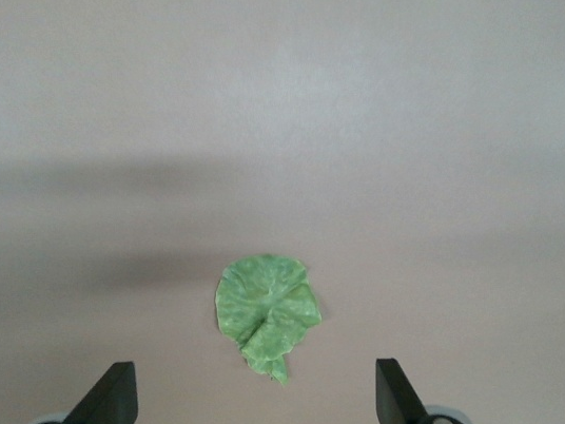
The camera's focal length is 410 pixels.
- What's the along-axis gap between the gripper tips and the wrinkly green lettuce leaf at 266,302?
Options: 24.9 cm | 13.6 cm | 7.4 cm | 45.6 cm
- 24.9 cm
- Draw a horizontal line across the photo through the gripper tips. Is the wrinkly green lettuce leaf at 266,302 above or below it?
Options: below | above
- above
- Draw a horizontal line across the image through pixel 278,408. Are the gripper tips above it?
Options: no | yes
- yes
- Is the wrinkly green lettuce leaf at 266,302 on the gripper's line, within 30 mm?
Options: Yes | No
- No
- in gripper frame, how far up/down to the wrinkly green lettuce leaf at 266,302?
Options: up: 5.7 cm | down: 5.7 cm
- down: 5.7 cm
